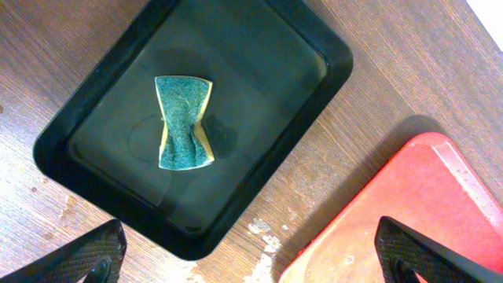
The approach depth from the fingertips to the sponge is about sixteen centimetres.
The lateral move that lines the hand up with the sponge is seven centimetres to the left.
